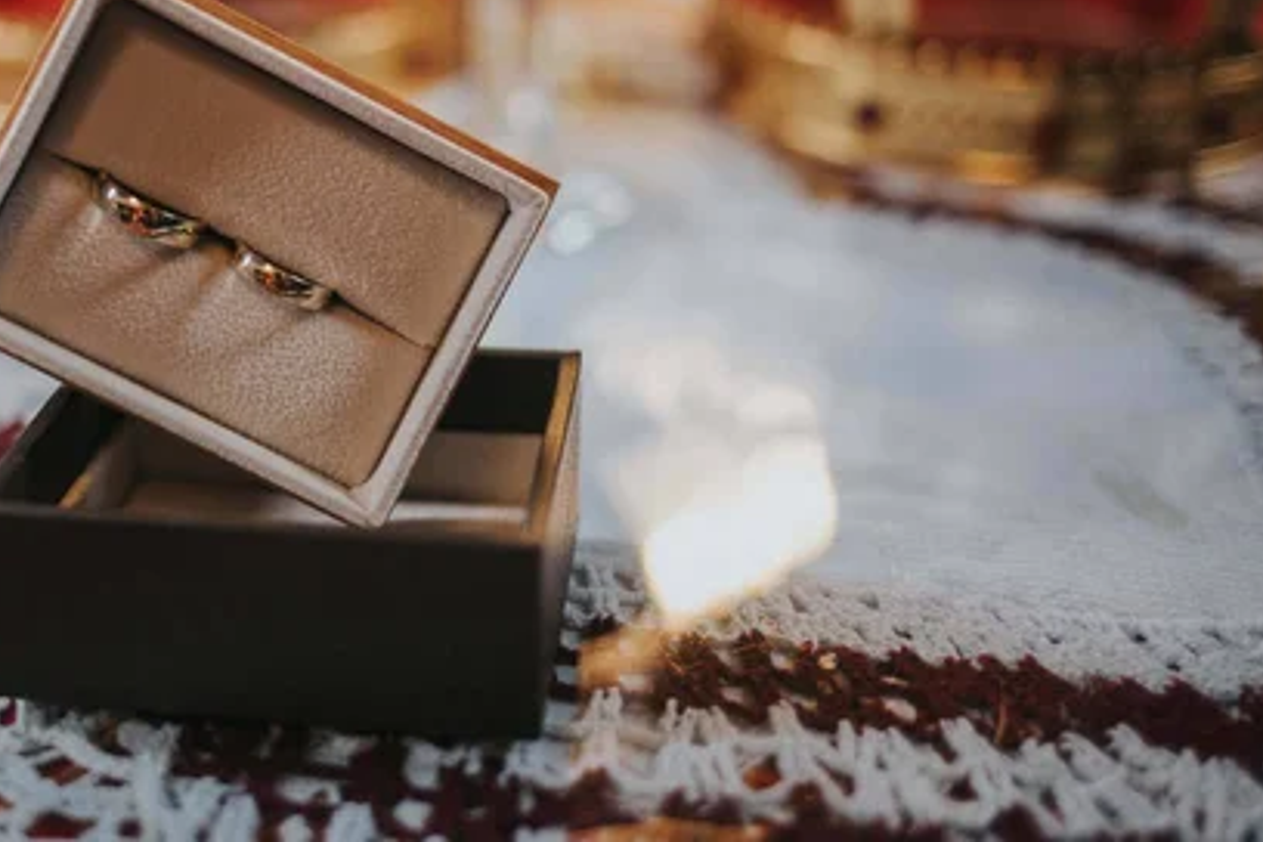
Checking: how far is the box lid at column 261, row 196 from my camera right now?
Approximately 403 mm

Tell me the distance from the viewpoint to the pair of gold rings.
Approximately 403 mm

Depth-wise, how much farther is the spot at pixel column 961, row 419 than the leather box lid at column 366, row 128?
Approximately 105 mm

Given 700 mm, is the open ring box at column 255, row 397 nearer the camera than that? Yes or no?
Yes

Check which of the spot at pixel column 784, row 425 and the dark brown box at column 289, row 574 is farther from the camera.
The spot at pixel column 784, row 425

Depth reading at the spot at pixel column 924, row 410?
Approximately 508 mm

